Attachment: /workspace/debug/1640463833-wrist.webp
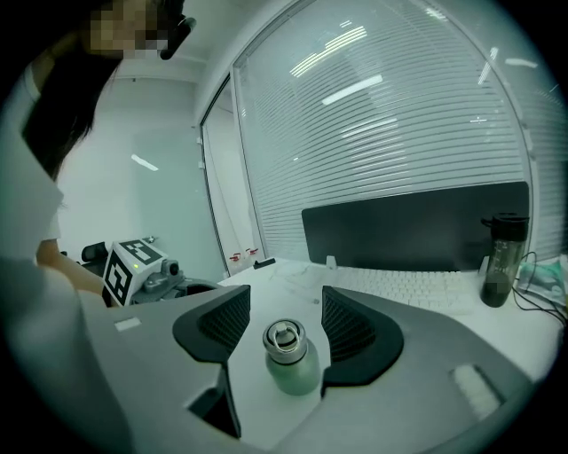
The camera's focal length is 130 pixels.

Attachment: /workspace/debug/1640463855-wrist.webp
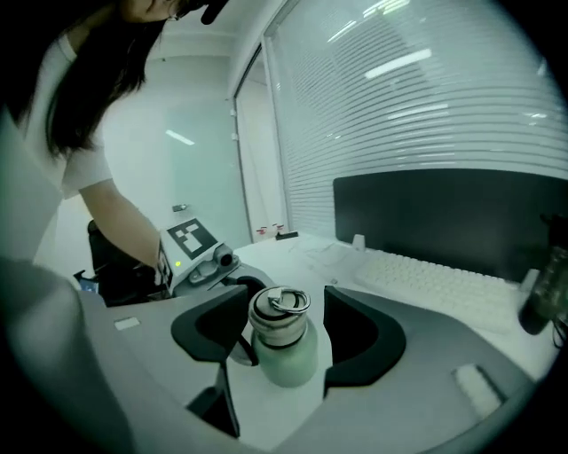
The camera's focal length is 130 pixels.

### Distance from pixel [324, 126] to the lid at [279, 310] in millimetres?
589 mm.

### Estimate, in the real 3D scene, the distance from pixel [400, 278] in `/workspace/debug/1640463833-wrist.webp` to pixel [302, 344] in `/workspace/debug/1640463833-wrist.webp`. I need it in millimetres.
329 mm.

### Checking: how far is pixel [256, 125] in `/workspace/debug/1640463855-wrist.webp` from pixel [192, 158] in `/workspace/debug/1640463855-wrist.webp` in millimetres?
1027 mm.

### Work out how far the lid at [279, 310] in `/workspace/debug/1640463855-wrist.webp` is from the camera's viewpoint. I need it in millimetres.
99 mm.

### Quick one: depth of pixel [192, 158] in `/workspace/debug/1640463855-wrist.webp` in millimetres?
1193 mm.

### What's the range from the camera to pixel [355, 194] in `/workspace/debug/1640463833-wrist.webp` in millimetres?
405 mm.

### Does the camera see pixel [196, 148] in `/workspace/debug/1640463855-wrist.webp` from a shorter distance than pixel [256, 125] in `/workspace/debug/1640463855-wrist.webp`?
Yes.

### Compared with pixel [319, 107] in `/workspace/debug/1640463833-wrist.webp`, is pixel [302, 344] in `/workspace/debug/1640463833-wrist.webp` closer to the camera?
Yes.

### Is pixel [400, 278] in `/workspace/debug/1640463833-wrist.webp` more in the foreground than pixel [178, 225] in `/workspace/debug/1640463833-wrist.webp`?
Yes.

